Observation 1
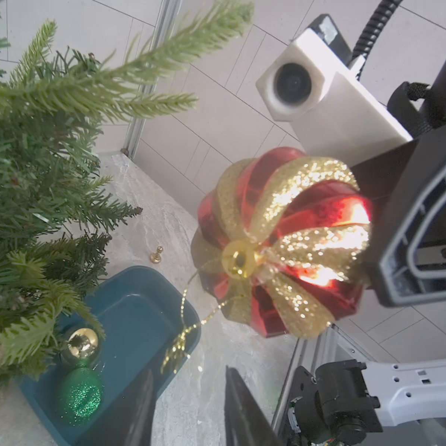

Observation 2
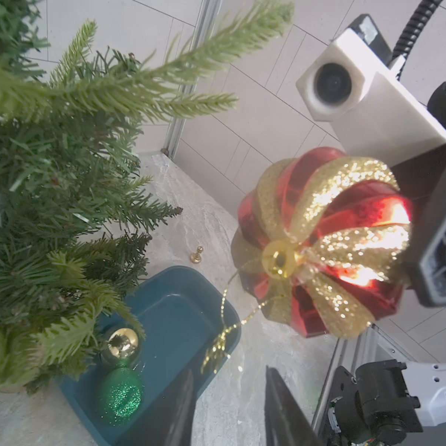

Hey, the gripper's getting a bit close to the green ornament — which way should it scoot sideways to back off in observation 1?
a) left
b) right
b

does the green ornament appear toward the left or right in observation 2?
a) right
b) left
b

